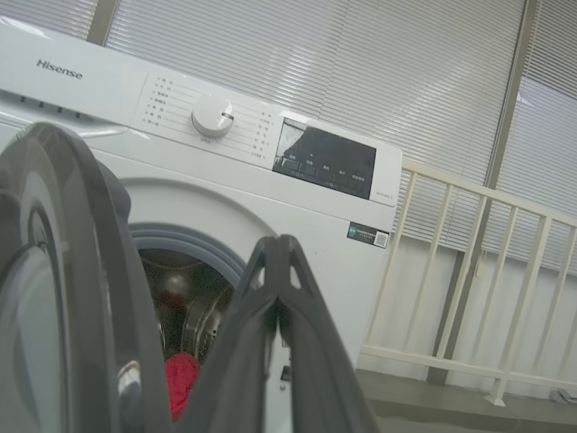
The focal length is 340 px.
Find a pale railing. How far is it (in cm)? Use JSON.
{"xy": [504, 372], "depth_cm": 163.5}
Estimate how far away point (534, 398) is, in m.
1.780
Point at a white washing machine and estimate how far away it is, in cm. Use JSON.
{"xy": [240, 162], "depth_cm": 46.2}
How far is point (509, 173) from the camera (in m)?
1.695
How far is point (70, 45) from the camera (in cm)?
42.5
